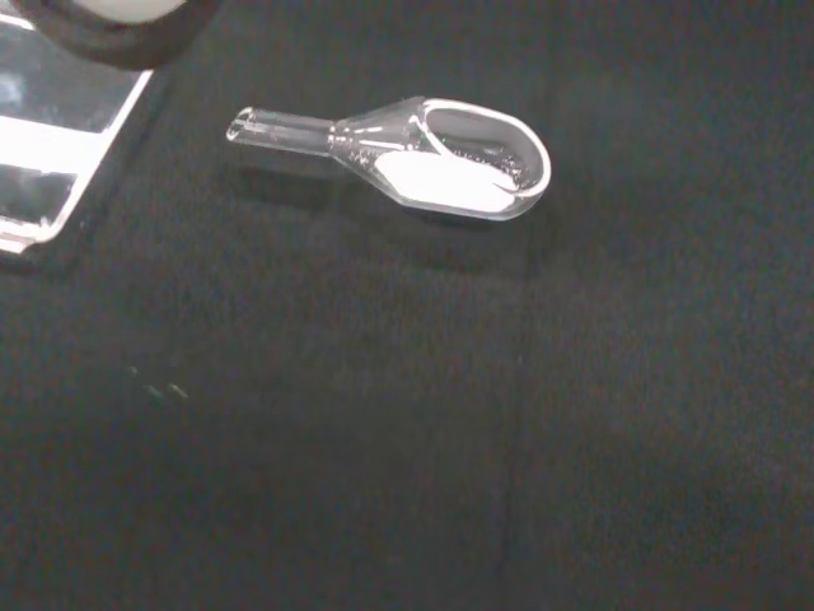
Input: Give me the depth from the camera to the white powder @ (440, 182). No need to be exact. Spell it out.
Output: Ten inches.
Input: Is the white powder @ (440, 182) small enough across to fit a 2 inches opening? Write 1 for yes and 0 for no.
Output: 1
